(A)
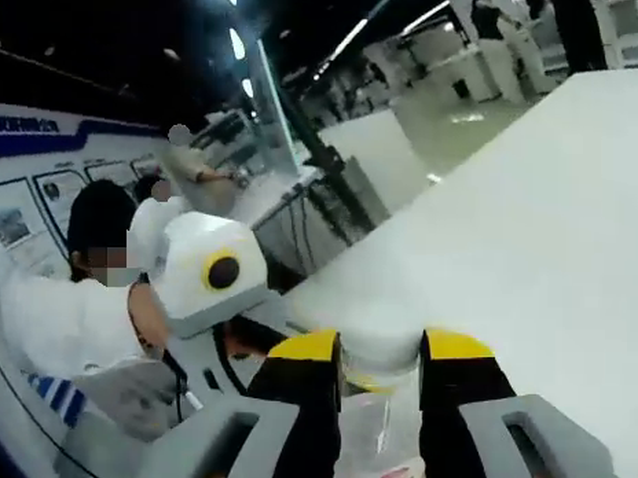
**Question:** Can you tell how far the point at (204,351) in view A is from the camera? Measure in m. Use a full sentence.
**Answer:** The point at (204,351) in view A has a depth from the camera of 0.16m.

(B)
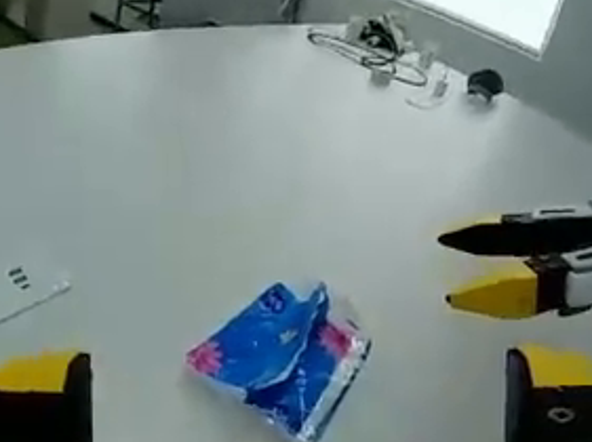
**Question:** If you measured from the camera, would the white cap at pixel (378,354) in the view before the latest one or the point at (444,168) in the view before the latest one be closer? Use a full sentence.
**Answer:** From the camera's viewpoint, the closer of the white cap at pixel (378,354) in the view before the latest one and the point at (444,168) in the view before the latest one is the white cap at pixel (378,354) in the view before the latest one.

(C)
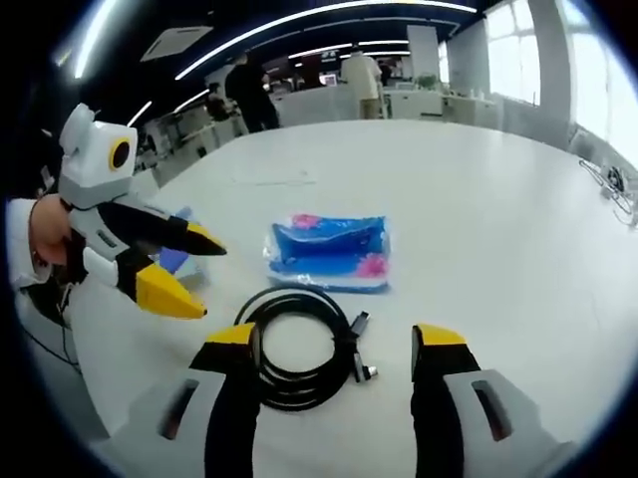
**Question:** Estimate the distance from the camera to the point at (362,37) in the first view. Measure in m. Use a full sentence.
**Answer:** The point at (362,37) in the first view lies at roughly 4.13m from the camera.

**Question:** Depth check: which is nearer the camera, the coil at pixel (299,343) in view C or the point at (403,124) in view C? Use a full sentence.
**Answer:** Between the coil at pixel (299,343) in view C and the point at (403,124) in view C, the one closer to the camera is the coil at pixel (299,343) in view C.

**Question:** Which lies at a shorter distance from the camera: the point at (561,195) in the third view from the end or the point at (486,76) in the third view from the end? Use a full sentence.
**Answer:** For the point at (561,195) in the third view from the end versus the point at (486,76) in the third view from the end, closer to the camera is the point at (561,195) in the third view from the end.

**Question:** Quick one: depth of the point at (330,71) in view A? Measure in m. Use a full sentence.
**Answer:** The point at (330,71) in view A is at a depth of 4.43m.

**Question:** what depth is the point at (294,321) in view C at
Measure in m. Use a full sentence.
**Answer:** The depth at the point at (294,321) in view C is 0.18m.

